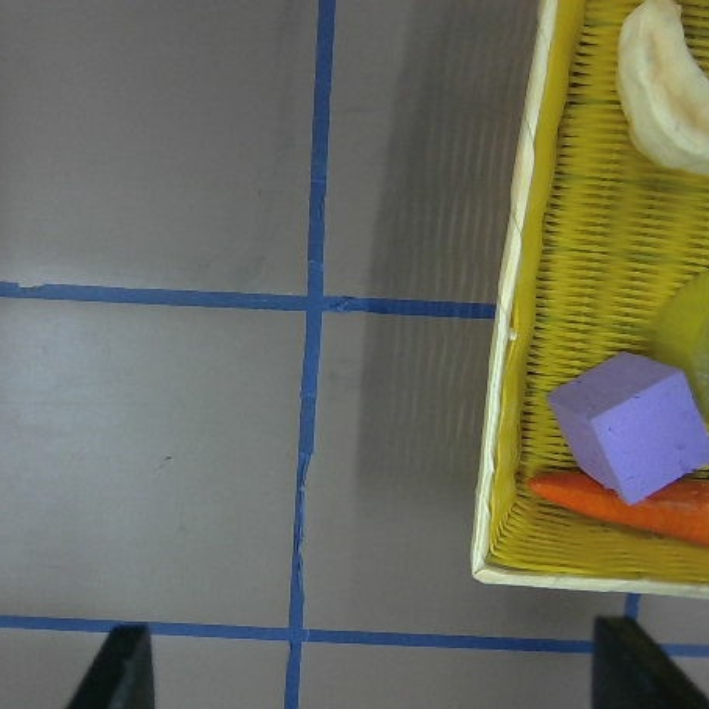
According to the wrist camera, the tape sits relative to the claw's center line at 58 millimeters up.
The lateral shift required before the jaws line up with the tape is 212 millimeters to the right.
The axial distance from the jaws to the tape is 280 millimeters.
